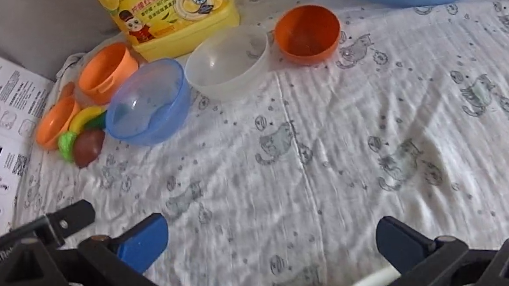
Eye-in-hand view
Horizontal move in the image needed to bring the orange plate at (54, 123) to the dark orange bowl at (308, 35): right.
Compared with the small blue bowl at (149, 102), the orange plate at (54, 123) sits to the left in the photo.
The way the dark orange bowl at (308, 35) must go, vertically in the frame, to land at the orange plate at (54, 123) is down.
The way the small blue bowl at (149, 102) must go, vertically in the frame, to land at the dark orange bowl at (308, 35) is up.
